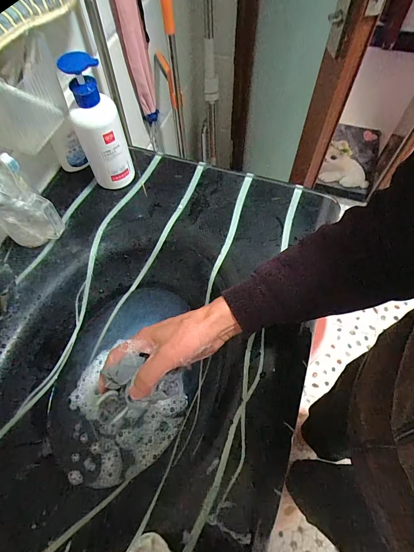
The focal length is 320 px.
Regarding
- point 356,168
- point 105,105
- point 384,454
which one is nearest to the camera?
point 384,454

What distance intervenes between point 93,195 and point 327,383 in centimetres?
103.3

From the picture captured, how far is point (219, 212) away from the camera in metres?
0.56

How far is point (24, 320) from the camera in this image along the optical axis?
477 millimetres

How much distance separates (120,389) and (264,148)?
1.28 m

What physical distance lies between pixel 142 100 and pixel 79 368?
0.64m

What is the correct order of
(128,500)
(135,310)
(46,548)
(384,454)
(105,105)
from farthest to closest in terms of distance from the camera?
(135,310) → (105,105) → (128,500) → (46,548) → (384,454)

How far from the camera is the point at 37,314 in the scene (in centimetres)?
48.8

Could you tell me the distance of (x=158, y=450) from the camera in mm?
459

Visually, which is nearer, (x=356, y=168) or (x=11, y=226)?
(x=11, y=226)

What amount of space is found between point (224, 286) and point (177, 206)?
168mm

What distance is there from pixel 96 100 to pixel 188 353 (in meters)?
0.37

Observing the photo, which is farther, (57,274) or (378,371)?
(57,274)

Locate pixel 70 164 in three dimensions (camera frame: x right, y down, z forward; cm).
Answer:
(-24.7, -20.1, 58.6)

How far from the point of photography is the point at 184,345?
0.35m

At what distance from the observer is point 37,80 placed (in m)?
0.42

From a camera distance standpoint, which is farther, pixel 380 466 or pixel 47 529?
pixel 47 529

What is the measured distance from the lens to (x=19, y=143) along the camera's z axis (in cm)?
43.3

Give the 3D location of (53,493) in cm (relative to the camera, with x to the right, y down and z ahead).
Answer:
(-20.0, 28.3, 42.3)

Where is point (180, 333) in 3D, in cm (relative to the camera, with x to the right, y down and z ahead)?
(-2.8, 6.2, 34.8)

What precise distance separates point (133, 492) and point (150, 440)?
64 millimetres

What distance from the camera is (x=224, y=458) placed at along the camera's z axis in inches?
15.60

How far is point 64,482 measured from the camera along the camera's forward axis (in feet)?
1.43
